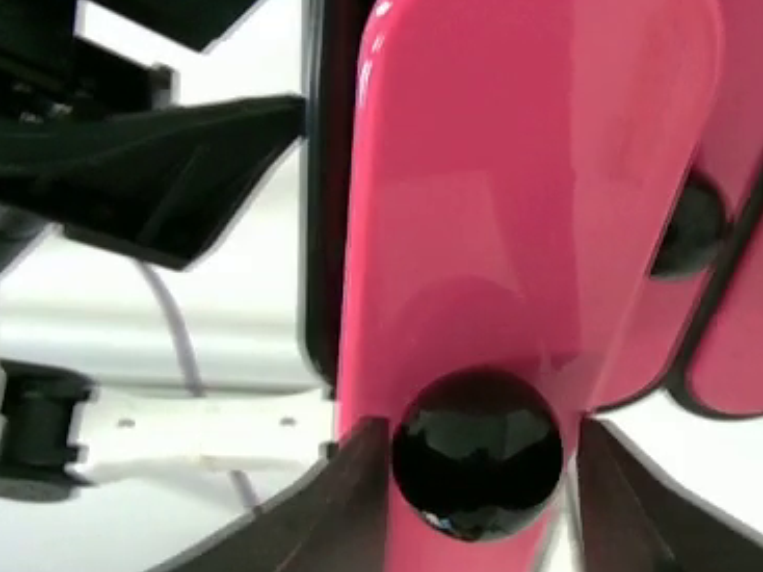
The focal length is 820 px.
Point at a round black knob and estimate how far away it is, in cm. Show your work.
Position in the image: (477, 446)
Edges: (419, 515), (540, 395)
Span in the image = sqrt((540 - 419)**2 + (515 - 395)**2) = 170 px
Actual span ~ 2.9 cm
Depth = focal length * actual span / span in the image = 820 * 2.9 / 170 = 14.0 cm
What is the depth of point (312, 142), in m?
0.202
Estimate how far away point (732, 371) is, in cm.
27.1
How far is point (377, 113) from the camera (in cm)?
11.3
